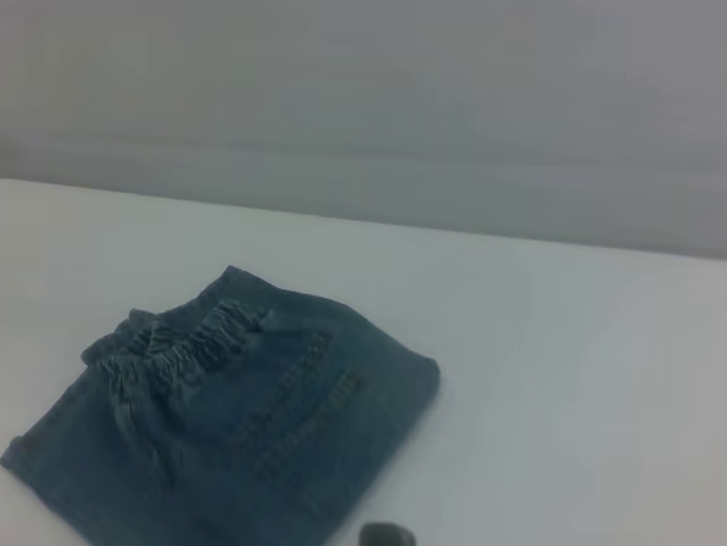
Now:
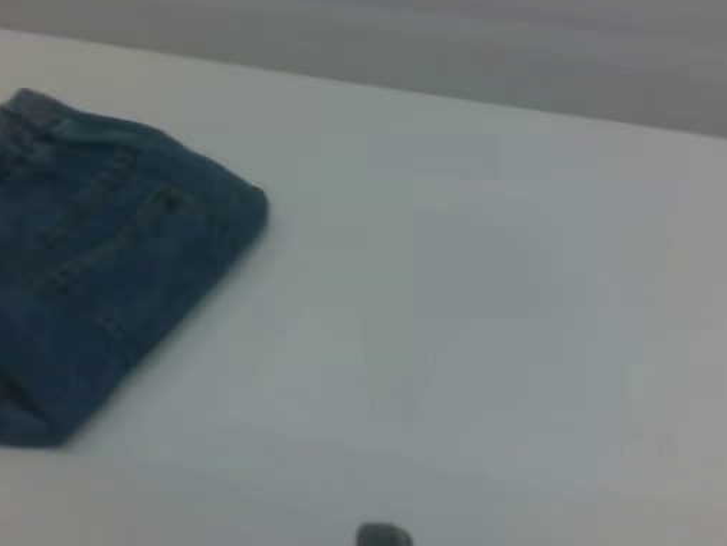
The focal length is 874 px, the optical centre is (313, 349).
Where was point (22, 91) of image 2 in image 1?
[229, 269]
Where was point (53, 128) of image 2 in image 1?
[261, 321]
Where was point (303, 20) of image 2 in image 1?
[464, 181]
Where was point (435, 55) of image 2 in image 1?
[589, 204]
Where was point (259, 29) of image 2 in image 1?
[425, 189]
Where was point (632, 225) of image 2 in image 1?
out of view
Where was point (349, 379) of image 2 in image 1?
[519, 544]
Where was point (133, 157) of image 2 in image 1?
[325, 342]
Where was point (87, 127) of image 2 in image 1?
[287, 316]
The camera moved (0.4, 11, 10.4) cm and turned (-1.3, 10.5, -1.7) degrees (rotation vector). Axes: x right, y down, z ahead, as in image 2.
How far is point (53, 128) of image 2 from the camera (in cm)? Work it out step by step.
Same point in image 1: (261, 321)
Lens distortion: small
Corrected for the turn = (261, 321) rotated by (1.3, -10.5, 1.7) degrees = (98, 296)
Parallax in y = 296 − 128 = 168 px
Pixels from centre = 296 − 349 = -53 px
Depth = (focal length × move down − pixels from centre × move ahead) ÷ parallax = (874 × 11 − (-53) × 10.4) ÷ 168 = (9614 − (-551.2)) ÷ 168 = 10165.2 ÷ 168 = 60.5 cm
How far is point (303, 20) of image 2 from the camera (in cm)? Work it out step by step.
Same point in image 1: (464, 181)
Lens distortion: small
Corrected for the turn = (464, 181) rotated by (1.3, -10.5, 1.7) degrees = (308, 165)
Parallax in y = 165 − 20 = 145 px
Pixels from centre = 165 − 349 = -184 px
Depth = (focal length × move down − pixels from centre × move ahead) ÷ parallax = (874 × 11 − (-184) × 10.4) ÷ 145 = (9614 − (-1913.6)) ÷ 145 = 11527.6 ÷ 145 = 79.5 cm
